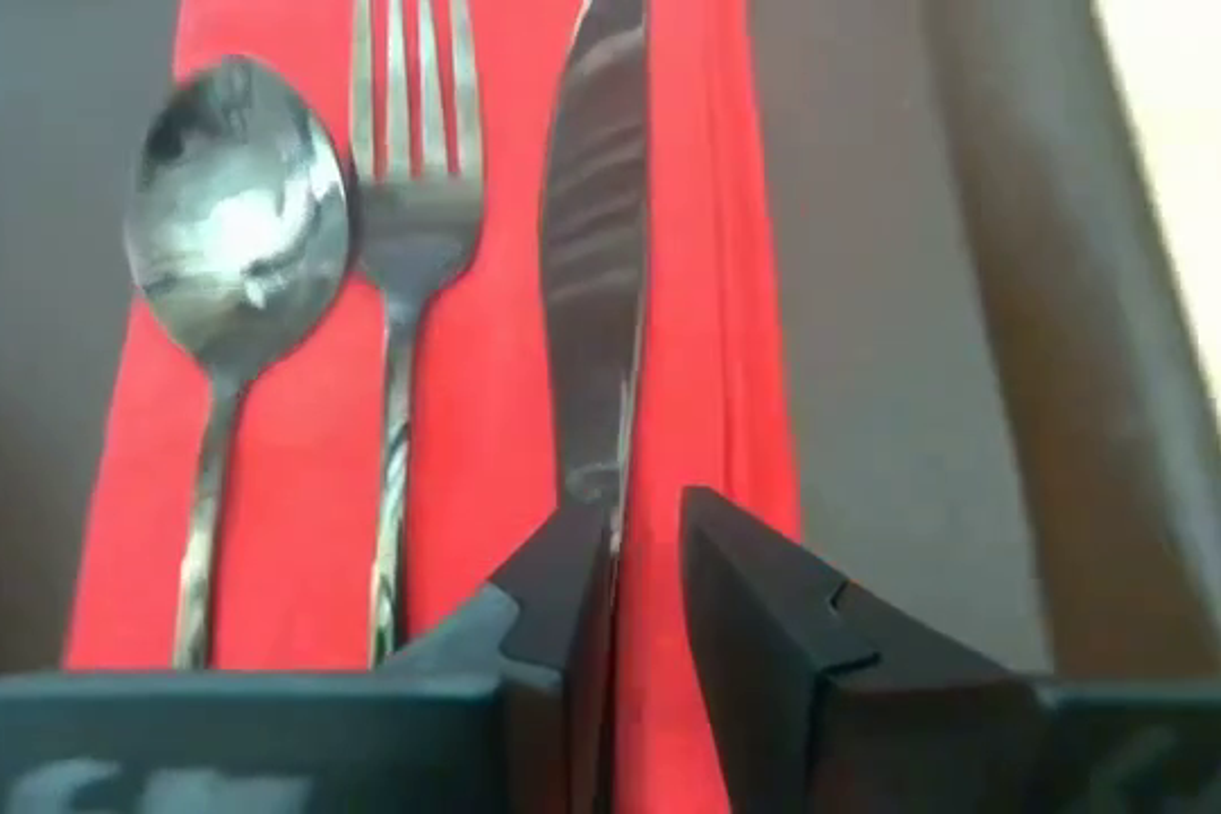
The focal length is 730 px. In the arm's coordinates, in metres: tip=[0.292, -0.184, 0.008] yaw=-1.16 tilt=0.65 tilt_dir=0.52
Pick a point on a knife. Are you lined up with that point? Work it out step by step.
Knife: at (595, 295)
Going straight down, the gripper lands at: (653, 534)
Gap right in the image ≈ -0.008 m
Gap up in the image ≈ 0.041 m
Image right, in the arm's axes = (cos(yaw), sin(yaw)) = (cos(-1.16), sin(-1.16)) = (0.399, -0.917)
Image up, in the arm's axes = (-sin(yaw), cos(yaw)) = (0.917, 0.399)
Move = gap right × image right + gap up × image up = -0.008 × (0.399, -0.917) + 0.041 × (0.917, 0.399) = (0.034, 0.024) m
Target = tip + move = (0.292, -0.184) + (0.034, 0.024) = (0.326, -0.160) m
Length of the move = √(0.034² + 0.024²) = 0.042 m
Lined up (within 0.02 m)? 0.042 ≥ 0.02, so no
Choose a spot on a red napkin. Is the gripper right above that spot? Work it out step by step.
Red napkin: at (494, 408)
Going straight down, the gripper lands at: (653, 534)
Gap right in the image ≈ -0.027 m
Gap up in the image ≈ 0.021 m
Image right, in the arm's axes = (cos(yaw), sin(yaw)) = (cos(-1.16), sin(-1.16)) = (0.399, -0.917)
Image up, in the arm's axes = (-sin(yaw), cos(yaw)) = (0.917, 0.399)
Move = gap right × image right + gap up × image up = -0.027 × (0.399, -0.917) + 0.021 × (0.917, 0.399) = (0.008, 0.033) m
Target = tip + move = (0.292, -0.184) + (0.008, 0.033) = (0.300, -0.151) m
Length of the move = √(0.008² + 0.033²) = 0.034 m
Lined up (within 0.02 m)? 0.034 ≥ 0.02, so no
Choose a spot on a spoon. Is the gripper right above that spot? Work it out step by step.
Spoon: at (231, 204)
Going straight down, the gripper lands at: (653, 534)
Gap right in the image ≈ -0.072 m
Gap up in the image ≈ 0.057 m
Image right, in the arm's axes = (cos(yaw), sin(yaw)) = (cos(-1.16), sin(-1.16)) = (0.399, -0.917)
Image up, in the arm's axes = (-sin(yaw), cos(yaw)) = (0.917, 0.399)
Move = gap right × image right + gap up × image up = -0.072 × (0.399, -0.917) + 0.057 × (0.917, 0.399) = (0.024, 0.089) m
Target = tip + move = (0.292, -0.184) + (0.024, 0.089) = (0.316, -0.095) m
Length of the move = √(0.024² + 0.089²) = 0.092 m
Lined up (within 0.02 m)? 0.092 ≥ 0.02, so no
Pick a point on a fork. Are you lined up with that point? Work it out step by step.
Fork: at (410, 270)
Going straight down, the gripper lands at: (653, 534)
Gap right in the image ≈ -0.042 m
Gap up in the image ≈ 0.048 m
Image right, in the arm's axes = (cos(yaw), sin(yaw)) = (cos(-1.16), sin(-1.16)) = (0.399, -0.917)
Image up, in the arm's axes = (-sin(yaw), cos(yaw)) = (0.917, 0.399)
Move = gap right × image right + gap up × image up = -0.042 × (0.399, -0.917) + 0.048 × (0.917, 0.399) = (0.027, 0.058) m
Target = tip + move = (0.292, -0.184) + (0.027, 0.058) = (0.319, -0.126) m
Length of the move = √(0.027² + 0.058²) = 0.064 m
Lined up (within 0.02 m)? 0.064 ≥ 0.02, so no
